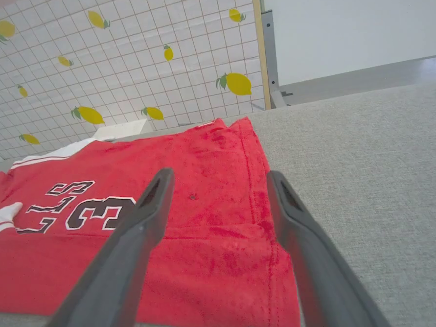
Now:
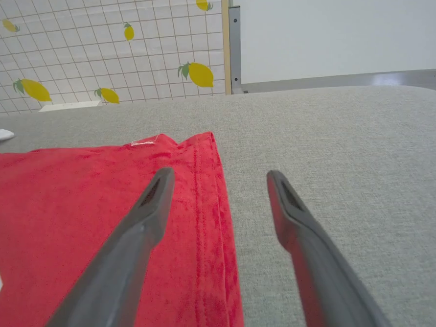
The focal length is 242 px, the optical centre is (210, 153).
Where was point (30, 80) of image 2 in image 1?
[85, 106]
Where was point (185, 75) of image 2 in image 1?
[223, 86]
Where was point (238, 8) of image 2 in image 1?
[270, 12]
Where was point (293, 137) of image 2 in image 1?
[349, 153]
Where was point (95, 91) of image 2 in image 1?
[142, 110]
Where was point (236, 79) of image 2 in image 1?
[273, 82]
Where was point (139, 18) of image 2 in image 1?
[177, 39]
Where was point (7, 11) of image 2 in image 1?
[61, 49]
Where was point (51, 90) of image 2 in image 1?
[103, 114]
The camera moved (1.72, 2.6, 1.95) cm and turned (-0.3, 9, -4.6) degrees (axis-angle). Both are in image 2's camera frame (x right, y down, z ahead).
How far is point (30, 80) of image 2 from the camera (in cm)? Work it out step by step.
In image 1: (85, 106)
Lens distortion: too large to triangulate
Depth ≈ 83.2 cm
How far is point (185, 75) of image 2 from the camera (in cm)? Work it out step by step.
In image 1: (223, 86)
Lens distortion: small
Corrected for the turn = (223, 86) rotated by (0.3, -9, 4.6) degrees = (190, 84)
Shift in y = 84 - 75 = 9 px, too small to triangulate
Depth ≈ 83.5 cm
